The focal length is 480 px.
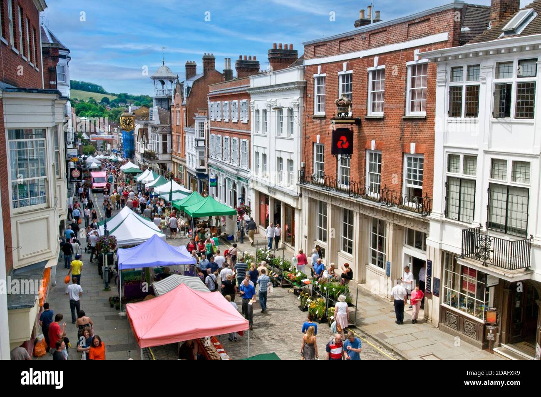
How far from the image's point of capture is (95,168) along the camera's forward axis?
6400 centimetres

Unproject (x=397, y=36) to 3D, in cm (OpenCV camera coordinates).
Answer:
(490, -628, 1855)

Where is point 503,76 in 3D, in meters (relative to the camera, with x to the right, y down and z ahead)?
(6.62, -3.45, 13.60)

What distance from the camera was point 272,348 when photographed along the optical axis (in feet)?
47.8

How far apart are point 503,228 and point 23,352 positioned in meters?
12.6

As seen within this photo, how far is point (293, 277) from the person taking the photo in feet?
66.4

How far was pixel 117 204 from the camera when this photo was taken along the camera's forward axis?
4262 cm

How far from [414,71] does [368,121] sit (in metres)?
3.26

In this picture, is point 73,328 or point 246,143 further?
point 246,143

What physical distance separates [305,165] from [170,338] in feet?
53.5

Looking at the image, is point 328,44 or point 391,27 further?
point 328,44

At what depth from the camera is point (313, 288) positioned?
711 inches

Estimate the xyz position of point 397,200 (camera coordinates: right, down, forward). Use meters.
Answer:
(4.89, 0.08, 18.42)

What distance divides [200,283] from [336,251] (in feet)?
32.3

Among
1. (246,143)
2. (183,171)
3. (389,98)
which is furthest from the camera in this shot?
(183,171)

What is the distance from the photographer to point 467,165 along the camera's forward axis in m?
14.9

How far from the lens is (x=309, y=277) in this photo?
23.0 m

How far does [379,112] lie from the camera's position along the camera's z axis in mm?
19812

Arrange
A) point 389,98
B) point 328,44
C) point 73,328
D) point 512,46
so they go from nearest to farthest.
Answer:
1. point 512,46
2. point 73,328
3. point 389,98
4. point 328,44

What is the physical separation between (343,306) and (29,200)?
939 cm

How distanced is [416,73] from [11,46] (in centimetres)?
1313

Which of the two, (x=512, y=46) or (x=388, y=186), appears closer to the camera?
(x=512, y=46)

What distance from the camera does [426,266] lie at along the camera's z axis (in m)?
16.5
